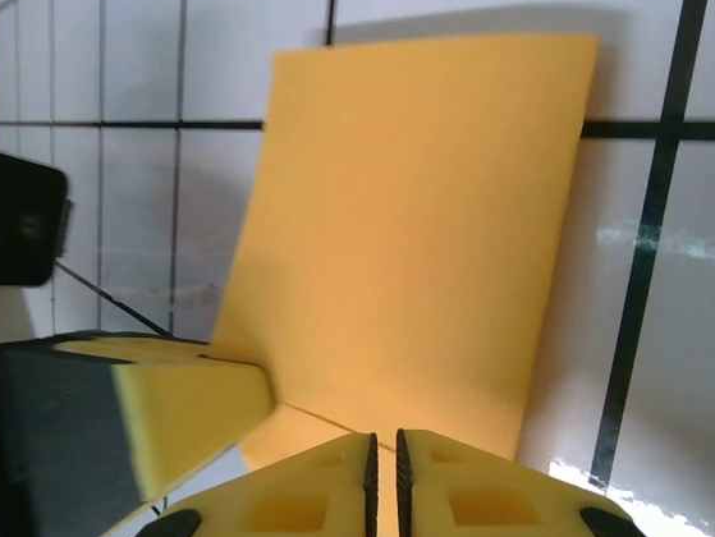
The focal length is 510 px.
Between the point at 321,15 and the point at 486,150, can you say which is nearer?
the point at 486,150

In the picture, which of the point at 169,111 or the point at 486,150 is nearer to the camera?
the point at 486,150

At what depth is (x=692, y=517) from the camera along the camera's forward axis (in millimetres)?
91

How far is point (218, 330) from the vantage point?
0.547ft

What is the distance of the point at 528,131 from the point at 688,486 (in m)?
0.077

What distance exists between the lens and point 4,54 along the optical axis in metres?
0.463

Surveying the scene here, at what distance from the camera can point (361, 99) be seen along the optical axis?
13.6 cm

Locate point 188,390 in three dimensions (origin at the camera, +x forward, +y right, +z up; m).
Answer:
(0.135, -0.045, -0.032)

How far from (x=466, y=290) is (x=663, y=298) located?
41 millimetres

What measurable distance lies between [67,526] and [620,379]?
139mm

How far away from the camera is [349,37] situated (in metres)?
0.149

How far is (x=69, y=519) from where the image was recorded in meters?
0.131

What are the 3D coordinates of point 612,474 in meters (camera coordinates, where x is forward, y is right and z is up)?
(0.101, 0.053, -0.043)

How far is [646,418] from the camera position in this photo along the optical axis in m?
0.096

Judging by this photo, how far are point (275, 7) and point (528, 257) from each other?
0.127 metres

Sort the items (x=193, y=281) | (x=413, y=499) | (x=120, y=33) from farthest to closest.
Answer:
(x=120, y=33)
(x=193, y=281)
(x=413, y=499)

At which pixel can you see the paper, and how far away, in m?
[416,241], 0.125 m

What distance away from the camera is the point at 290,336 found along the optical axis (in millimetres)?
149
